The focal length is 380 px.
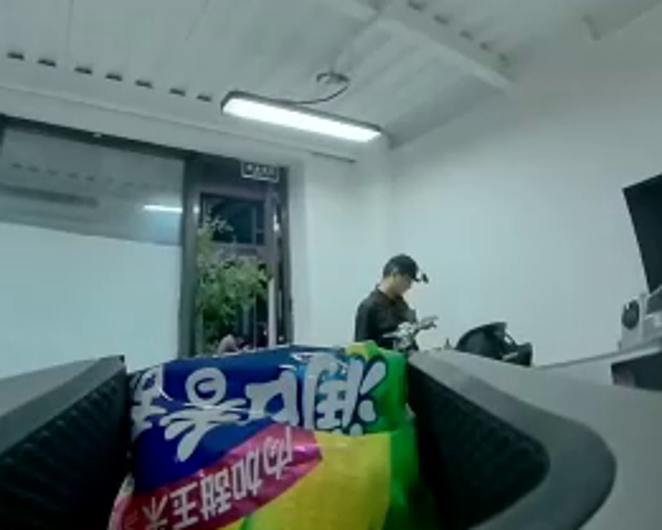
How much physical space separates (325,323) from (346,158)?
65.82 inches

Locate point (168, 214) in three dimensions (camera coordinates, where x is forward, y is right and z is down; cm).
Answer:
(292.8, -131.9, -37.9)

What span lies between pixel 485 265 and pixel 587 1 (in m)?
2.098

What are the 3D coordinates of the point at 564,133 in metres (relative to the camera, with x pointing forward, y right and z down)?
(2.514, 1.728, -0.867)

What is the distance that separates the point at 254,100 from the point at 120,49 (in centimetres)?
103.6

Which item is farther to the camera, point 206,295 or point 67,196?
point 206,295

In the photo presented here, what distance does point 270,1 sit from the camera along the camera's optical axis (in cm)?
181.9

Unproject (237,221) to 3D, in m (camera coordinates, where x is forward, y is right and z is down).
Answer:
(3.296, -0.823, -0.365)

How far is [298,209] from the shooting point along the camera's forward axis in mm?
3476

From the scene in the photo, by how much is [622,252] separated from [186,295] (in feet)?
10.045

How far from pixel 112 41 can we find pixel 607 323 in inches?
144.93

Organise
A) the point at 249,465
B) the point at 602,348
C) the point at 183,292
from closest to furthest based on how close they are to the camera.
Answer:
the point at 249,465 → the point at 602,348 → the point at 183,292

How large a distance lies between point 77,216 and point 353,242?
2.442 m

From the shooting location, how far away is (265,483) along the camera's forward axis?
9.8 centimetres

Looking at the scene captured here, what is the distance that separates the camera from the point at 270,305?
3.426m

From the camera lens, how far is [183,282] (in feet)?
9.557

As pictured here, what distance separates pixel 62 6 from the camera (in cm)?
151.0

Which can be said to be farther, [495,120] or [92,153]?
[495,120]

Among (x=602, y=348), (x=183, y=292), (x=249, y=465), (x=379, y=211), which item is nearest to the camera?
(x=249, y=465)

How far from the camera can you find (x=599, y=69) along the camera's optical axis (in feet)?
7.381

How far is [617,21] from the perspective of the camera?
2086mm

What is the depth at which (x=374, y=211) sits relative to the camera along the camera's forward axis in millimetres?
3824

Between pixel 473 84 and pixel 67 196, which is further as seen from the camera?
pixel 473 84
